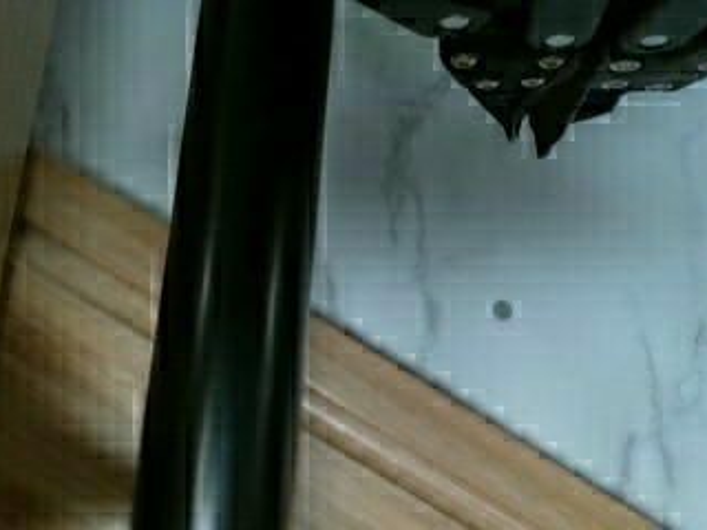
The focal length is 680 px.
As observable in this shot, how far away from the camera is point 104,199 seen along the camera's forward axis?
0.171 meters

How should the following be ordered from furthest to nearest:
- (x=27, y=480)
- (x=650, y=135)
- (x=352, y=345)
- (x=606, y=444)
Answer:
(x=650, y=135)
(x=606, y=444)
(x=352, y=345)
(x=27, y=480)

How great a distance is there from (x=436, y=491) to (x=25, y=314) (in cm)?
10.6

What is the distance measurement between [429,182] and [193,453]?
13.0 centimetres

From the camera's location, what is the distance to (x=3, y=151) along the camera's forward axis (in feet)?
0.480

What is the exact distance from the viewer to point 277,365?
99mm

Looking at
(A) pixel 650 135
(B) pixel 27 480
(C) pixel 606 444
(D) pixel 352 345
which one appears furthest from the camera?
(A) pixel 650 135

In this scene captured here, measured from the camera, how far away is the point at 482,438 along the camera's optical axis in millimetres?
176

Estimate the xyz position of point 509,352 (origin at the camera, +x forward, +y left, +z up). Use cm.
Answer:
(19.7, -4.5, -2.6)

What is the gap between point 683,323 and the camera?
0.688 feet

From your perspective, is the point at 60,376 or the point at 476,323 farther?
the point at 476,323

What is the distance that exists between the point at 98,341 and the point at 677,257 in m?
0.173

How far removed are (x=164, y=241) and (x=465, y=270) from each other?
8.5cm

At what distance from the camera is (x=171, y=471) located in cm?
9.4

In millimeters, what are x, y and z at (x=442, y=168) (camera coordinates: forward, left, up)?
(206, -27, 29)

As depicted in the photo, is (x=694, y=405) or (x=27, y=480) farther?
(x=694, y=405)

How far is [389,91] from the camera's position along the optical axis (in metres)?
0.209

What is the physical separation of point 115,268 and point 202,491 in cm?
8.8

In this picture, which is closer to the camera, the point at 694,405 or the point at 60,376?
the point at 60,376

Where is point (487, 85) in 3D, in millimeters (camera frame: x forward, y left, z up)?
(127, -25, 34)

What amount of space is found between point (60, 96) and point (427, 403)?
12.6 centimetres

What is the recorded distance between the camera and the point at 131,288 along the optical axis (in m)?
0.167

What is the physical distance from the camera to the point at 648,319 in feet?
0.681
